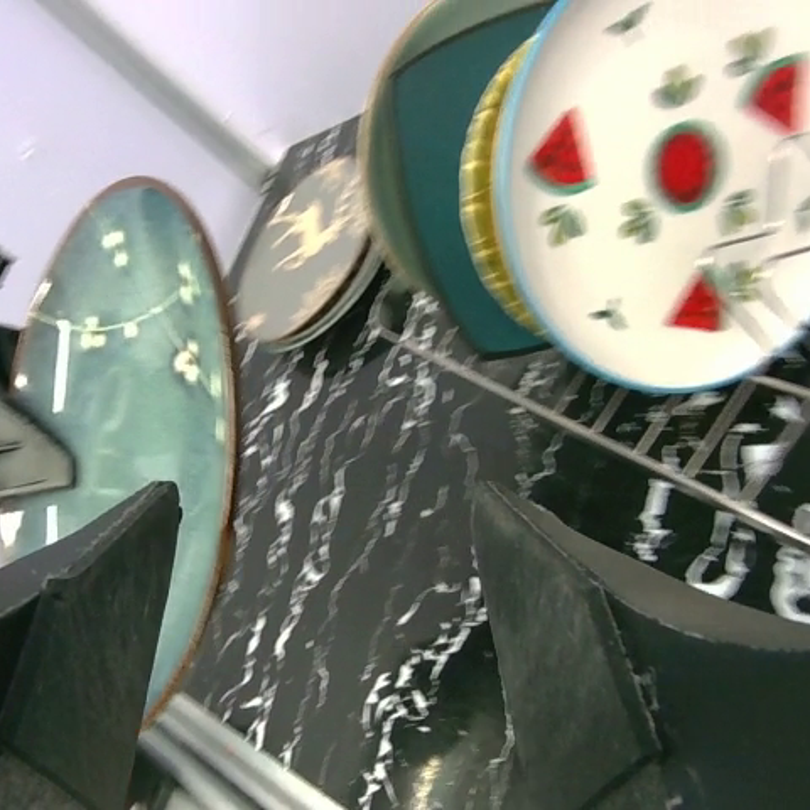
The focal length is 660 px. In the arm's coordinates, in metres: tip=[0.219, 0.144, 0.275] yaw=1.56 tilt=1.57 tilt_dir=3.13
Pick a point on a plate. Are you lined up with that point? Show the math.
Plate: pixel (679, 127)
Going straight down, the gripper lands at: (716, 728)
Offset right in the image ~ 0.109 m, ignoring height (the point only appears left of the landing spot because of the viewpoint)
Offset up in the image ~ 0.221 m
Image right, in the arm's axes = (cos(yaw), sin(yaw)) = (cos(1.56), sin(1.56)) = (0.011, 1.000)
Image up, in the arm's axes = (-sin(yaw), cos(yaw)) = (-1.000, 0.011)
Move = offset right * image right + offset up * image up = 0.109 * (0.011, 1.000) + 0.221 * (-1.000, 0.011) = (-0.220, 0.111) m
Target = tip + move = (0.219, 0.144) + (-0.220, 0.111) = (-0.001, 0.255) m
Distance to move = sqrt((-0.220)**2 + 0.111**2) = 0.246 m
Lined up (within 0.02 m)? 0.246 >= 0.02, so no
